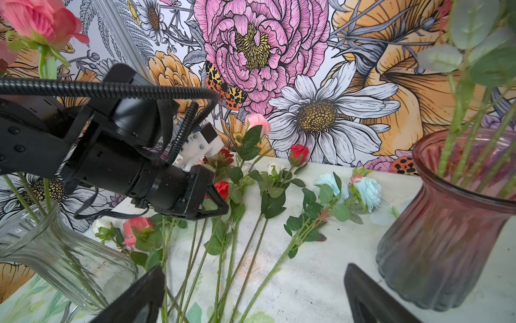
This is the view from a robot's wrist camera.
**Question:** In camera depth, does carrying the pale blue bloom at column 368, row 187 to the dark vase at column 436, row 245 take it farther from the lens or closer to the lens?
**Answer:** Closer

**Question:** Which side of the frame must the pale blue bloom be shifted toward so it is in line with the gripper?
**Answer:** Left

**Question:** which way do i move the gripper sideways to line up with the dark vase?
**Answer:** Right

